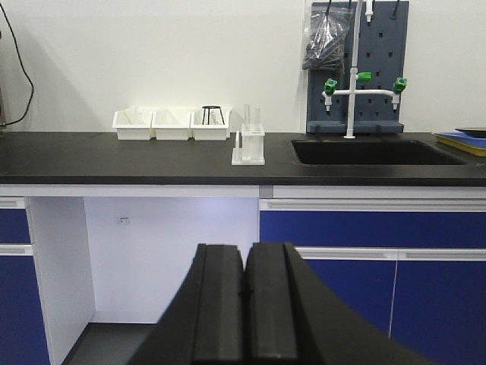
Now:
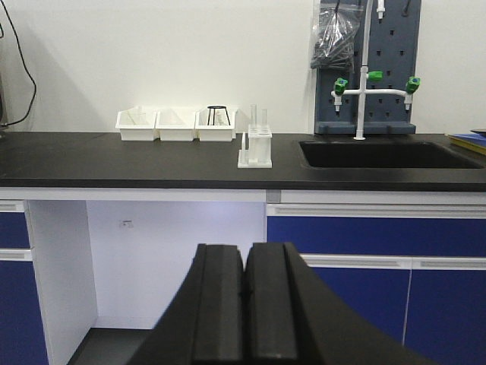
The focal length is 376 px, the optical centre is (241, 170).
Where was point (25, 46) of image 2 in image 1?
[23, 48]
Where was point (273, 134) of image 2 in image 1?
[266, 133]
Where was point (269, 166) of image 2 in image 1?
[262, 163]
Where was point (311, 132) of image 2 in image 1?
[303, 131]
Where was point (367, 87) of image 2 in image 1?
[357, 87]
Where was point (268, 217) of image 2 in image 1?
[261, 212]
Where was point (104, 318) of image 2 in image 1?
[102, 313]
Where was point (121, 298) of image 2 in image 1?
[119, 293]
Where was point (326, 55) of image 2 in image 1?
[318, 56]
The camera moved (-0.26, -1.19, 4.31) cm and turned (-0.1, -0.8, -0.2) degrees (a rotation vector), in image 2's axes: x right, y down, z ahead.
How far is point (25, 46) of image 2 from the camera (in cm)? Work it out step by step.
In image 1: (23, 48)
Lens distortion: small
Corrected for the turn = (23, 48) rotated by (0.1, 0.8, 0.2) degrees = (30, 47)
Disparity in x = 30 - 25 = 5 px, too small to triangulate
Depth ≈ 165.6 cm
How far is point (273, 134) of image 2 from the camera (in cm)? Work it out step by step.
In image 1: (266, 133)
Lens distortion: small
Corrected for the turn = (266, 133) rotated by (0.1, 0.8, 0.2) degrees = (271, 132)
Disparity in x = 271 - 273 = -2 px, too small to triangulate
Depth ≈ 163.9 cm
